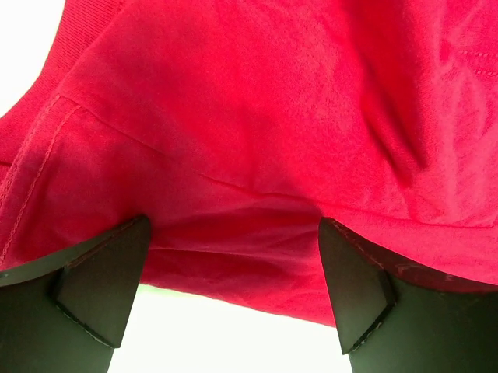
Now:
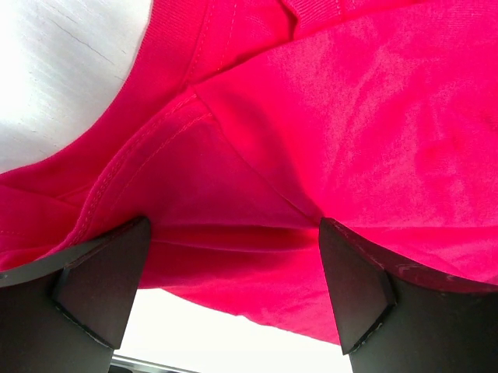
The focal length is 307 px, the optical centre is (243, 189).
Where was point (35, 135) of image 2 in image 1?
out of view
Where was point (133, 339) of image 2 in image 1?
out of view
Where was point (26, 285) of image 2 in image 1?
on the gripper
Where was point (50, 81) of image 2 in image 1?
out of view
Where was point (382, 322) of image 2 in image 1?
on the gripper
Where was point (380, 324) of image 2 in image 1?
on the gripper
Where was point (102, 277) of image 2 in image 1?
on the gripper
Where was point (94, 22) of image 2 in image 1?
out of view
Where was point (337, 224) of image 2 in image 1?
on the gripper
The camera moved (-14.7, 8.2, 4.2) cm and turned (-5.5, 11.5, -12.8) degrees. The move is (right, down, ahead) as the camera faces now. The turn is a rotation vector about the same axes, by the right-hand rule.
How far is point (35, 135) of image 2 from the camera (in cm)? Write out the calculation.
Same point in image 1: out of view, so can't triangulate
Depth ≈ 11.8 cm
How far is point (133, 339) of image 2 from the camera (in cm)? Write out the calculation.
Same point in image 1: out of view, so can't triangulate
Depth ≈ 20.7 cm
